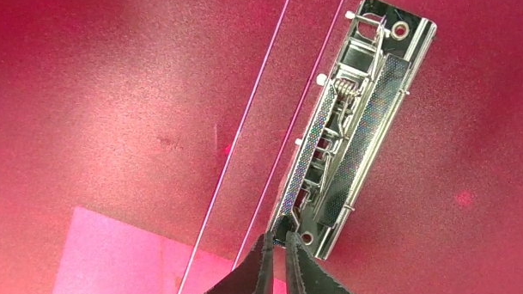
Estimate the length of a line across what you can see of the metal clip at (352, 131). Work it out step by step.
Real size ≈ 2.9 cm
Opposite edges: (313, 114), (380, 144)
Apparent size = √((380 − 313)² + (144 − 114)²) = 73 px
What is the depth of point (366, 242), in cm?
15.9
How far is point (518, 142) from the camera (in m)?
0.145
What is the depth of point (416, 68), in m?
0.137
